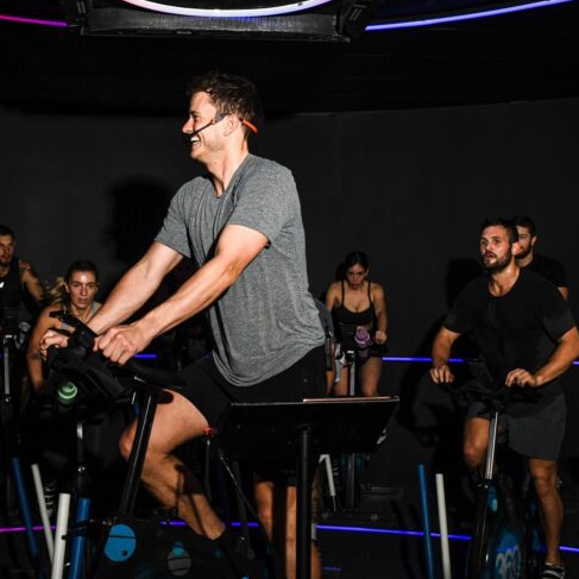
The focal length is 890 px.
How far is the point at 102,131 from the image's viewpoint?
25.1ft

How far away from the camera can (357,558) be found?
507cm

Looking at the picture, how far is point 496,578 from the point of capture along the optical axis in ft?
12.2

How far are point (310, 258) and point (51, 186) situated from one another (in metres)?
2.36

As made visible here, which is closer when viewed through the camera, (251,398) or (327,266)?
(251,398)

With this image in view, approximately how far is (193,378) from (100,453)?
3.77 meters

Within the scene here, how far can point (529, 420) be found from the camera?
4384mm

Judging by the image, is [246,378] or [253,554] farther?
[253,554]

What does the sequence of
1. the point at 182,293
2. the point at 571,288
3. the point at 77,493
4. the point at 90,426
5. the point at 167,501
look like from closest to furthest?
the point at 182,293 < the point at 167,501 < the point at 77,493 < the point at 90,426 < the point at 571,288

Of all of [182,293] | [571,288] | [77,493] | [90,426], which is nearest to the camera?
[182,293]

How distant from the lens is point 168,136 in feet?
25.4

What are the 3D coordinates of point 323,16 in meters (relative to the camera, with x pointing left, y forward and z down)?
(-0.13, 3.27, -1.01)

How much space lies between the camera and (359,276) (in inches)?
271

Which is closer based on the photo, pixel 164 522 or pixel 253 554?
pixel 164 522

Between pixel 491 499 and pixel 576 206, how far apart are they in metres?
4.02

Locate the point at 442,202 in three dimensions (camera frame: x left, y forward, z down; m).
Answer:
(-1.31, 7.71, -0.74)

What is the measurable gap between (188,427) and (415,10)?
3292 mm

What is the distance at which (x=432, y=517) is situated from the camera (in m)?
5.55

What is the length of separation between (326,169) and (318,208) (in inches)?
14.1

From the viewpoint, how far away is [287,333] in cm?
270

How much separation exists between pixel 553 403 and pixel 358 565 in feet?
4.52

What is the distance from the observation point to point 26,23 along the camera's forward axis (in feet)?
16.9

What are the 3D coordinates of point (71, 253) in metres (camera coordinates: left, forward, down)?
(1.87, 7.58, -0.30)
